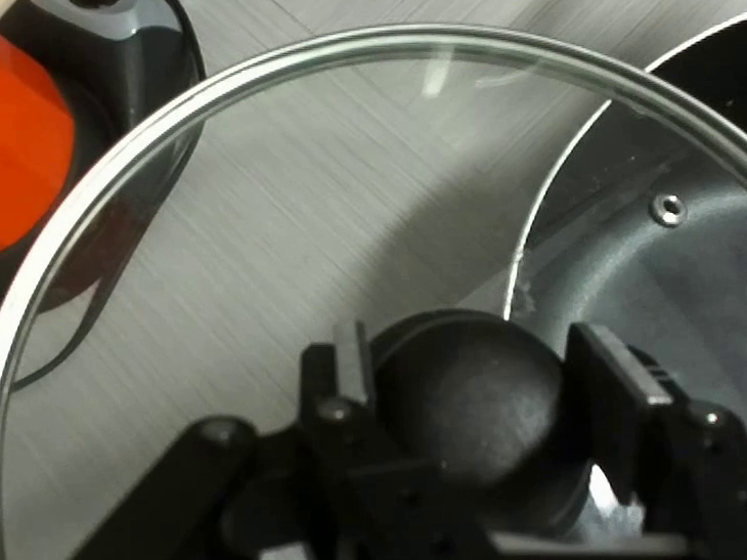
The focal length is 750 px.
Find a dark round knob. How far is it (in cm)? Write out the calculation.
Location: (471, 374)
Endpoints: (395, 324), (585, 498)
Size in pixels = sqrt((585 - 395)^2 + (498 - 324)^2) = 258 px
Real size: about 5.5 cm
Distance = focal length * real size / size in pixels = 750 * 5.5 / 258 = 16.0 cm
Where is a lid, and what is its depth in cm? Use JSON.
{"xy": [389, 130], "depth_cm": 36.8}
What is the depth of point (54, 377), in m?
0.35
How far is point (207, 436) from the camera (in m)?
0.11
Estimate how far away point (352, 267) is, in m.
0.35
